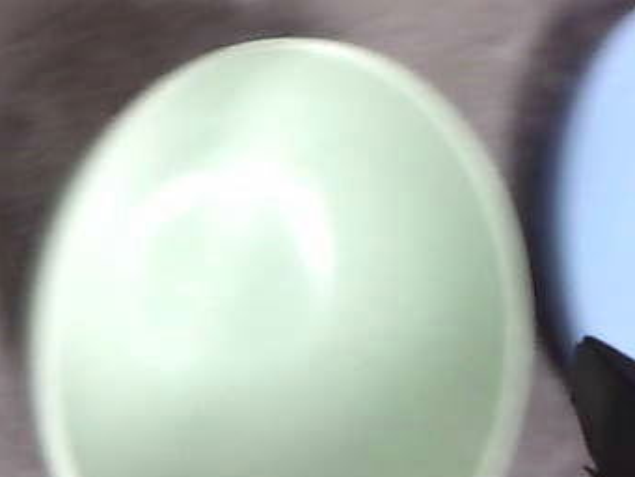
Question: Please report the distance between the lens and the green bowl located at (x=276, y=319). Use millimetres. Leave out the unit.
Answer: 253

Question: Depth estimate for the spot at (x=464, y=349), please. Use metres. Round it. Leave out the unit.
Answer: 0.25

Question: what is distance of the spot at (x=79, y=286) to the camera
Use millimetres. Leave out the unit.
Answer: 209

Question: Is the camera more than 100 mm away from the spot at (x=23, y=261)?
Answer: Yes.

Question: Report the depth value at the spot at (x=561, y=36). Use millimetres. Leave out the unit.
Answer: 337

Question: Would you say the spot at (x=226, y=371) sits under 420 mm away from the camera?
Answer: Yes.

